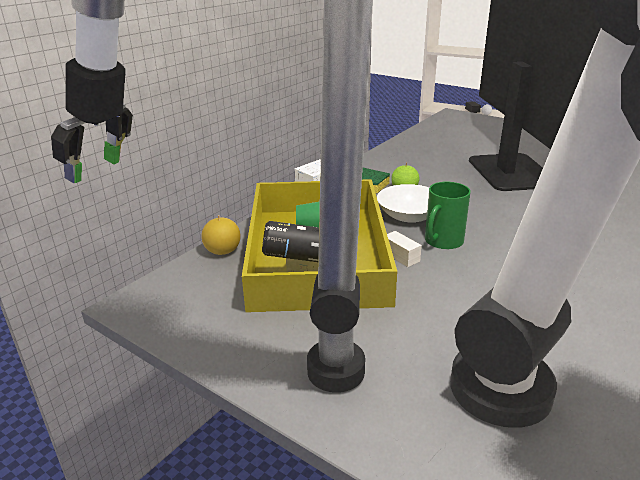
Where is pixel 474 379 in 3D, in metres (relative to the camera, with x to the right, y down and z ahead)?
(0.212, 0.192, 0.763)

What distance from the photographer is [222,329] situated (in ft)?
3.022

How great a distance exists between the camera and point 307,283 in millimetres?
934

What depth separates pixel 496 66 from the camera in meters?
1.499

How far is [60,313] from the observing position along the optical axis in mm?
1316

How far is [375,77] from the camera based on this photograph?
6020mm

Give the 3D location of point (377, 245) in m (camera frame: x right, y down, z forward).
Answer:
(0.117, 0.011, 1.125)

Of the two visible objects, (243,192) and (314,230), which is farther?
(243,192)

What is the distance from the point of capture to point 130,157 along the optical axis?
1.349 m

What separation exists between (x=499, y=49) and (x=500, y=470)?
3.768 feet

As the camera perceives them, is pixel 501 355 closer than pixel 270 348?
Yes

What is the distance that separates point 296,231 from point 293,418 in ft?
1.081

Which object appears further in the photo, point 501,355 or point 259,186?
point 259,186

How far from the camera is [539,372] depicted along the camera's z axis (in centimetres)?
77.2

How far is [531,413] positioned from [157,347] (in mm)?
561

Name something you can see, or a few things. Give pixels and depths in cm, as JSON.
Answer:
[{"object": "jar", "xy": [291, 241], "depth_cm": 95.3}, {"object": "mug", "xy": [447, 215], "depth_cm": 109.4}]

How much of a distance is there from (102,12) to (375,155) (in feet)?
3.618

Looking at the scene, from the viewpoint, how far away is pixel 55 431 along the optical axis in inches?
55.24
